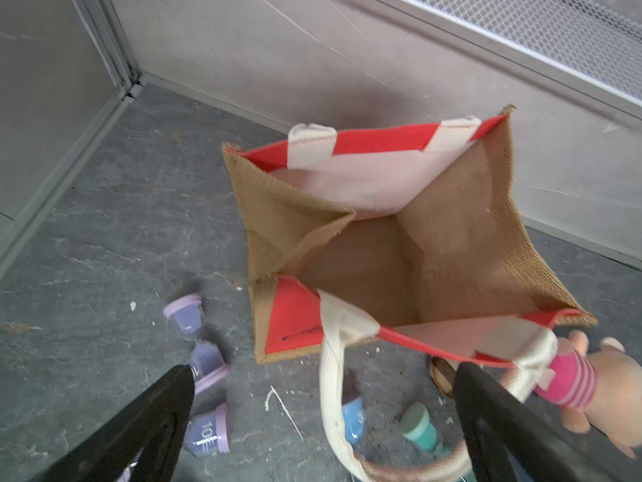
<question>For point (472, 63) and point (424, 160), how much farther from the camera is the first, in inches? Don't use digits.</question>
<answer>Three inches</answer>
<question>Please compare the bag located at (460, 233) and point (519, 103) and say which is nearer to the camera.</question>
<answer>The bag located at (460, 233)</answer>
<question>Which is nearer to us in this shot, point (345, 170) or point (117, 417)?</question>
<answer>Point (117, 417)</answer>
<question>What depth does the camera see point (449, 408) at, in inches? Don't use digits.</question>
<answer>Fifteen inches</answer>
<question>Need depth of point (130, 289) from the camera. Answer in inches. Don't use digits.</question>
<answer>Fourteen inches</answer>
